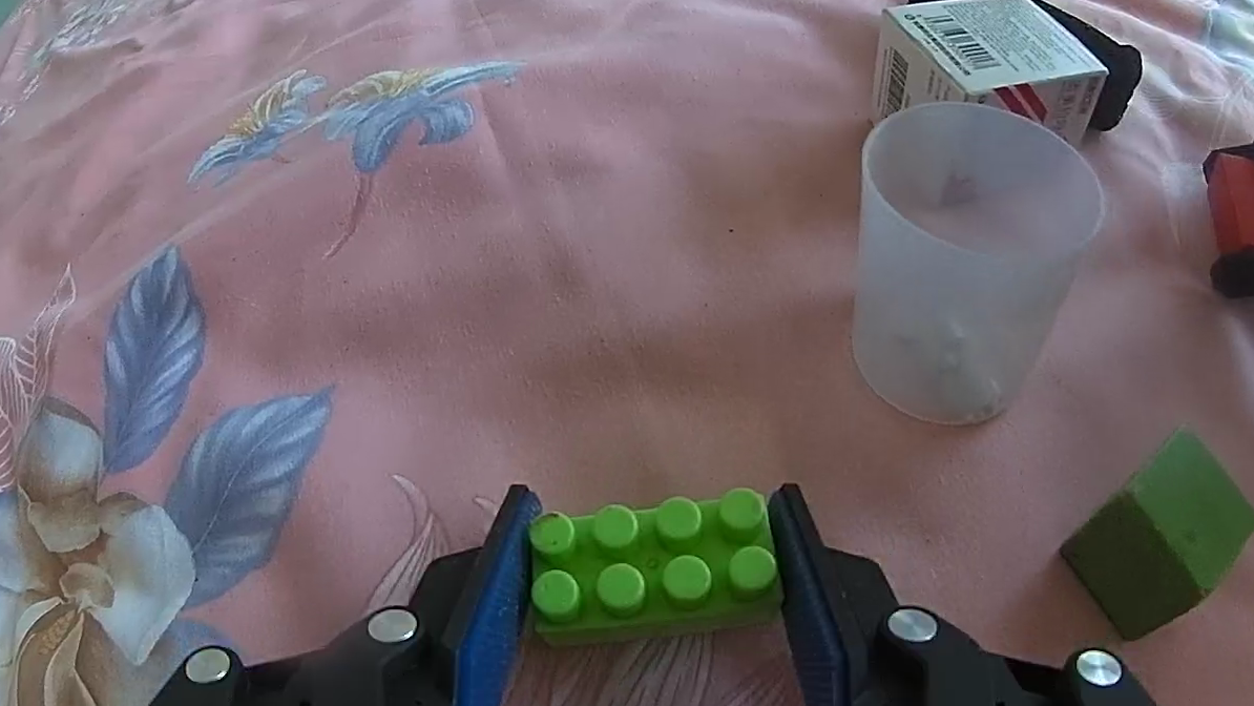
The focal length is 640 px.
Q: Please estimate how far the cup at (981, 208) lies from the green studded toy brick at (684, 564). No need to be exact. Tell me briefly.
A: Around 4 inches, point to point.
